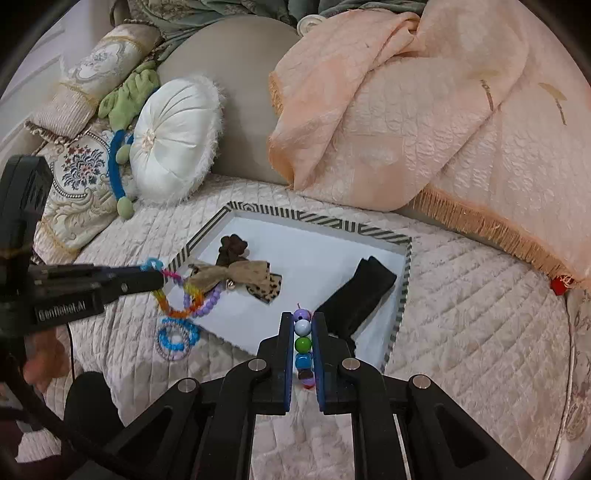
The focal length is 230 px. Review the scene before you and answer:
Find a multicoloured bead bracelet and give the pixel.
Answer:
(303, 345)

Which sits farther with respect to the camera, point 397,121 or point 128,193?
point 128,193

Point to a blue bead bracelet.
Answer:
(177, 338)

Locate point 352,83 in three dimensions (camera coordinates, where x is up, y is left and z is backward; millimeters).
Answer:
(298, -92, -285)

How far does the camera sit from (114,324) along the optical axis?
0.29 m

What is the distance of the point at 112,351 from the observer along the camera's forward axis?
0.26 metres

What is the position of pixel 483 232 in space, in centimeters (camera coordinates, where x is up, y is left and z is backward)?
(5.1, -31.7, -29.1)

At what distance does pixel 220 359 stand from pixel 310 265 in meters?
0.18

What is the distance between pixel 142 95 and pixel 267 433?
3.294 feet

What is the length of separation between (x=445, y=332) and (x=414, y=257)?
0.416 feet

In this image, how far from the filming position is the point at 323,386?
7.1cm

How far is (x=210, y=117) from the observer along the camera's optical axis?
16.70 inches

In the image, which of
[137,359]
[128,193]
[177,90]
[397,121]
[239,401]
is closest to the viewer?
[239,401]

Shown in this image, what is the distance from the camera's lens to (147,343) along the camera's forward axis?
0.26 meters

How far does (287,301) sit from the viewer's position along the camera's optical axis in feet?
0.95

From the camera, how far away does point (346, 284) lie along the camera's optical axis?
266 millimetres

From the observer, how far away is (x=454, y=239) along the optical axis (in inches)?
12.95

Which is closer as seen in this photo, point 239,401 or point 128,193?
point 239,401

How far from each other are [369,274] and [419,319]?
0.288 ft
